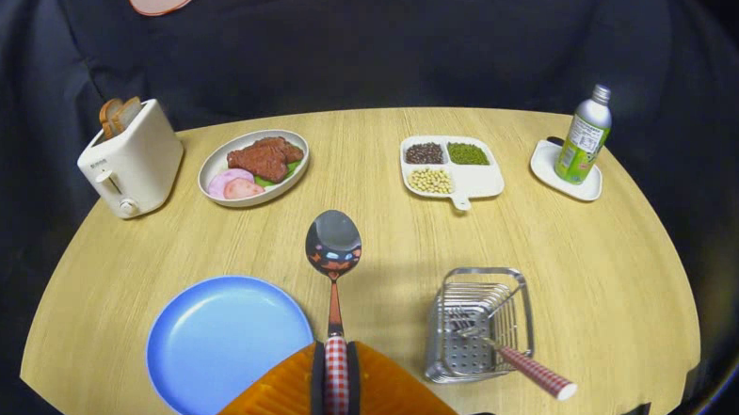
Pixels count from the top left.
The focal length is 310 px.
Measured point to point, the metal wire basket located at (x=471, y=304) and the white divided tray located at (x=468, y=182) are 8.3 in apart.
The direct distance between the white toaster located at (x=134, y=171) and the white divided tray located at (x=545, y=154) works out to 27.1 in.
